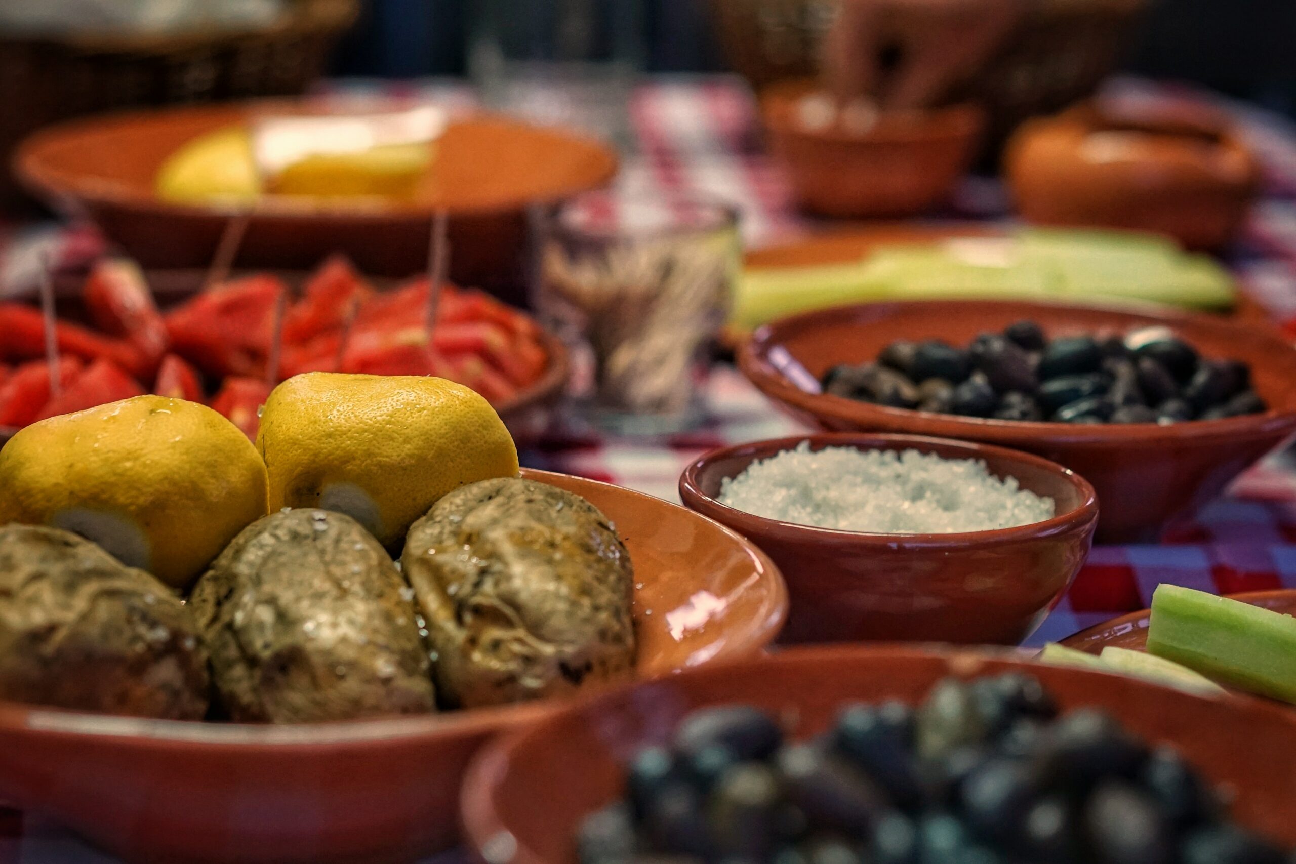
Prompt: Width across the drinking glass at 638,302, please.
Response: The true width of the drinking glass at 638,302 is 68 millimetres.

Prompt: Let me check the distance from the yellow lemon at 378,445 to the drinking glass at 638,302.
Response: distance from the yellow lemon at 378,445 to the drinking glass at 638,302 is roughly 248 millimetres

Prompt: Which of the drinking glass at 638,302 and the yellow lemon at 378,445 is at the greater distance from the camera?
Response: Of the two, the drinking glass at 638,302 and the yellow lemon at 378,445, the farther is the drinking glass.

